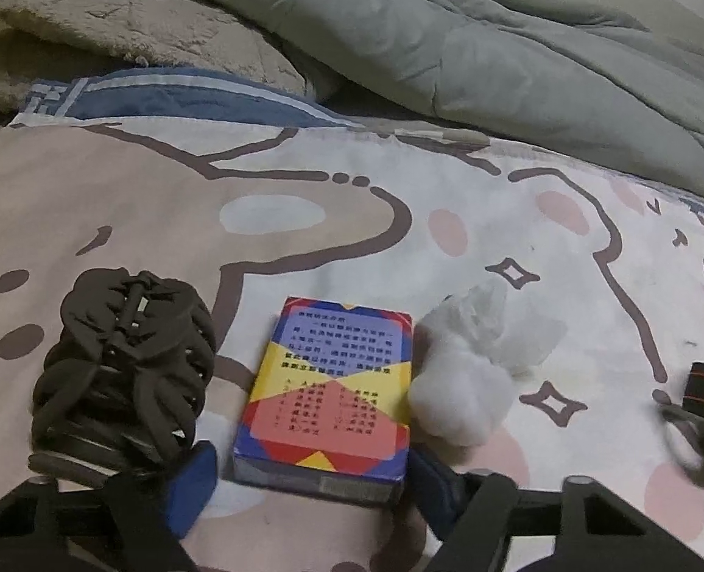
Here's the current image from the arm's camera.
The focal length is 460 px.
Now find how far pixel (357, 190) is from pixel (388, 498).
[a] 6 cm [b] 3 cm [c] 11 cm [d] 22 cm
[d]
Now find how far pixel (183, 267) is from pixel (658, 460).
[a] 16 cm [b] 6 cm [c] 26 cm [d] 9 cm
[c]
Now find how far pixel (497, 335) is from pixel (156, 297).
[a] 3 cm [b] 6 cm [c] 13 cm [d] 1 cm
[c]
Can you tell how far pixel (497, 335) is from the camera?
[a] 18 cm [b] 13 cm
[a]
